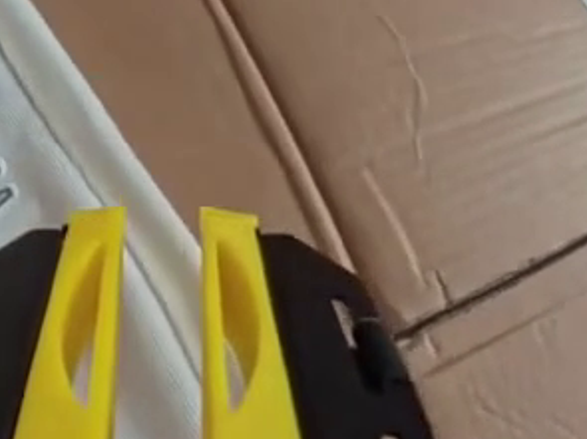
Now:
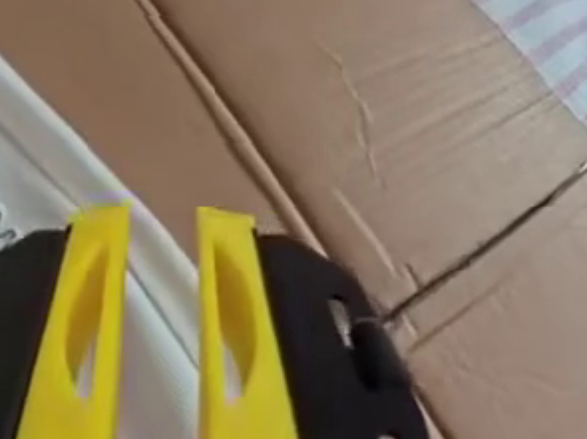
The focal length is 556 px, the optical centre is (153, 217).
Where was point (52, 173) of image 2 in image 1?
[60, 133]
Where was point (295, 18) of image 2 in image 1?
out of view
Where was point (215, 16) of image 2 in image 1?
out of view
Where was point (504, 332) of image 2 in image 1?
[540, 366]
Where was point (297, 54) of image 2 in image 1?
[352, 19]
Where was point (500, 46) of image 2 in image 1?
out of view
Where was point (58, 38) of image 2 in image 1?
out of view
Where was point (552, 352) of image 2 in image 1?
out of view
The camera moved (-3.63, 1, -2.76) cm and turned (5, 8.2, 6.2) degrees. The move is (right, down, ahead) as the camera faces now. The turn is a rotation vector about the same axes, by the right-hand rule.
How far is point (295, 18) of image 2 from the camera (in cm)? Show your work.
Same point in image 1: out of view, so can't triangulate
Depth: about 37.4 cm
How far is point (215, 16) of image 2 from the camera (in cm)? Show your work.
Same point in image 1: out of view, so can't triangulate
Depth: about 36.9 cm
